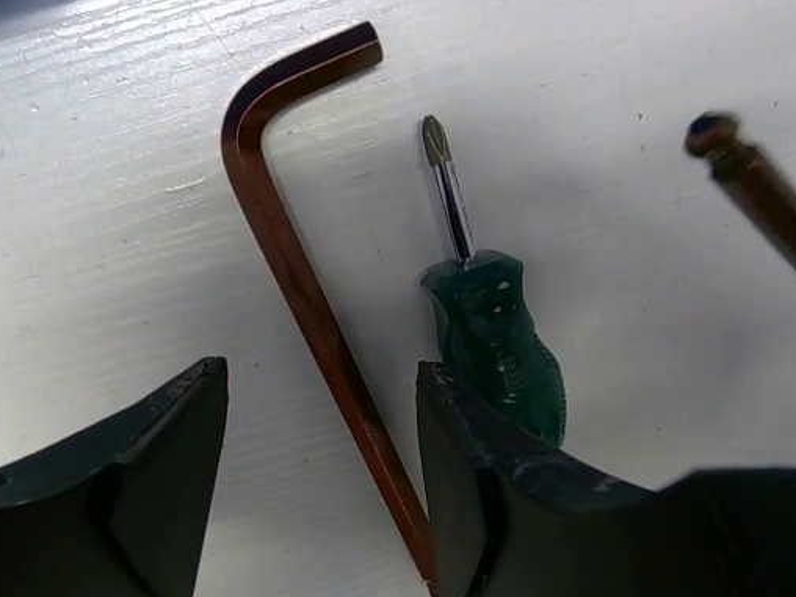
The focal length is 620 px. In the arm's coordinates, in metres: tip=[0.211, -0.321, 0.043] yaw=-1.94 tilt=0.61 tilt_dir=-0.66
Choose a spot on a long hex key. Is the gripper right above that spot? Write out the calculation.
Long hex key: pixel (343, 55)
Going straight down, the gripper lands at: (305, 339)
Offset right in the image ≈ 0.010 m
Offset up in the image ≈ 0.074 m
Image right, in the arm's axes = (cos(yaw), sin(yaw)) = (cos(-1.94), sin(-1.94)) = (-0.361, -0.933)
Image up, in the arm's axes = (-sin(yaw), cos(yaw)) = (0.933, -0.361)
Move = offset right × image right + offset up × image up = 0.010 × (-0.361, -0.933) + 0.074 × (0.933, -0.361) = (0.065, -0.036) m
Target = tip + move = (0.211, -0.321) + (0.065, -0.036) = (0.276, -0.357) m
Distance to move = √(0.065² + (-0.036)²) = 0.074 m
Lined up (within 0.02 m)? 0.074 ≥ 0.02, so no
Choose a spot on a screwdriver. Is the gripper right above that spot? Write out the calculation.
Screwdriver: pixel (494, 350)
Going straight down, the gripper lands at: (305, 339)
Offset right in the image ≈ 0.045 m
Offset up in the image ≈ 0.002 m
Image right, in the arm's axes = (cos(yaw), sin(yaw)) = (cos(-1.94), sin(-1.94)) = (-0.361, -0.933)
Image up, in the arm's axes = (-sin(yaw), cos(yaw)) = (0.933, -0.361)
Move = offset right × image right + offset up × image up = 0.045 × (-0.361, -0.933) + 0.002 × (0.933, -0.361) = (-0.014, -0.043) m
Target = tip + move = (0.211, -0.321) + (-0.014, -0.043) = (0.197, -0.364) m
Distance to move = √((-0.014)² + (-0.043)²) = 0.045 m
Lined up (within 0.02 m)? 0.045 ≥ 0.02, so no
